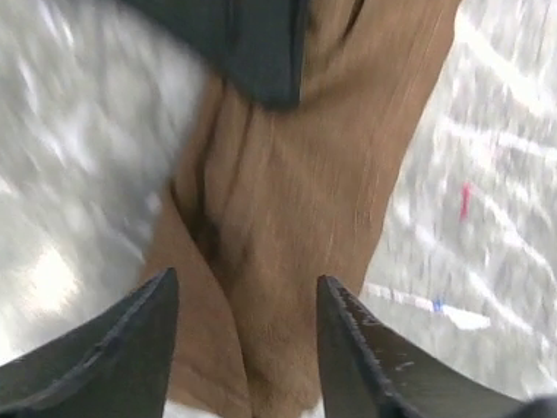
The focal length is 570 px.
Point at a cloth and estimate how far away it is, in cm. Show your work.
Location: (275, 202)
Edge pixels: (207, 87), (402, 159)
Size in the image = sqrt((402 - 207)^2 + (159 - 87)^2) = 208 px
Physical size ≈ 8.0 cm
Depth = focal length * physical size / size in the image = 570 * 8.0 / 208 = 21.9 cm
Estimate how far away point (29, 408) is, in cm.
6.3
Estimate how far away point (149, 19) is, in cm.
17.3
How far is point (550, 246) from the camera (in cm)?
25.5
